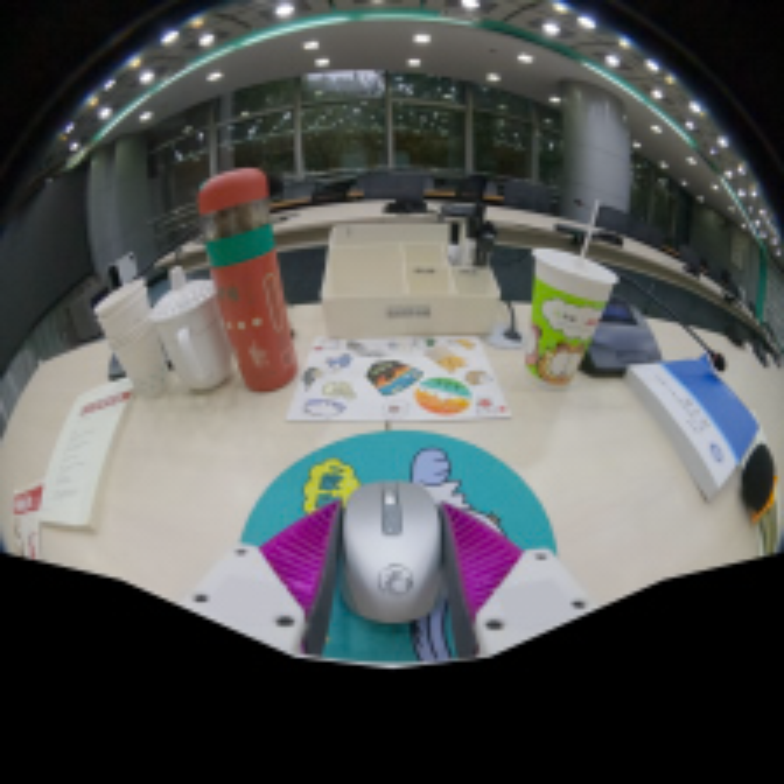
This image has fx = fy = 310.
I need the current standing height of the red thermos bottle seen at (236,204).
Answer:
About 8.5 in.
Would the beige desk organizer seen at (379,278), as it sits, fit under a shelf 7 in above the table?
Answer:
Yes.
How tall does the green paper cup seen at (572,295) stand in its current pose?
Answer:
About 5.3 in.
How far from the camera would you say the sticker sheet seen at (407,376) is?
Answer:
About 12.7 in.
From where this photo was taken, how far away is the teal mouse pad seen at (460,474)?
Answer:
About 8.9 in.
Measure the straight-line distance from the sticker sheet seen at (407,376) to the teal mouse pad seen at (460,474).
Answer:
About 5.2 in.
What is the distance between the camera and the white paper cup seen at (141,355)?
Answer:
About 10.7 in.
